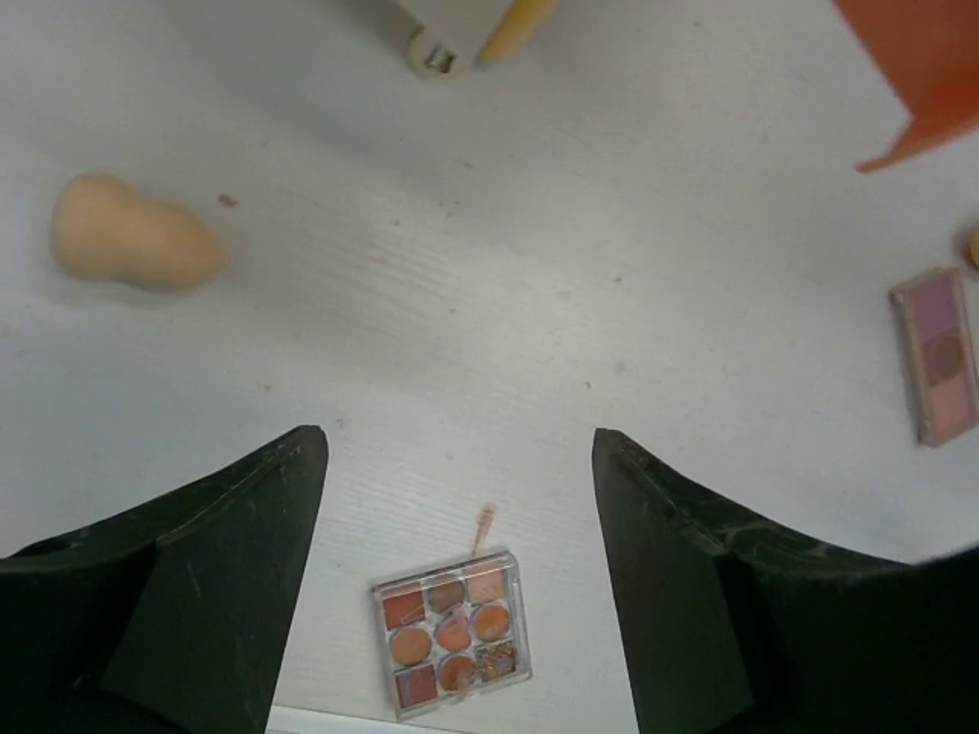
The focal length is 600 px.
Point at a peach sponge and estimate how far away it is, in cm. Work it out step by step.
Position in the image: (136, 250)
Opposite edges: (130, 283), (145, 194)
Size in the image = sqrt((145 - 130)^2 + (283 - 194)^2) = 90 px
Actual size: about 3.3 cm
Depth = focal length * actual size / size in the image = 600 * 3.3 / 90 = 22.0 cm
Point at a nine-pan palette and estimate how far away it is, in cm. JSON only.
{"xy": [455, 632], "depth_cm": 29.4}
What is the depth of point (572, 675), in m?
0.321
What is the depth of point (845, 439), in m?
0.363
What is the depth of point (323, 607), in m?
0.277
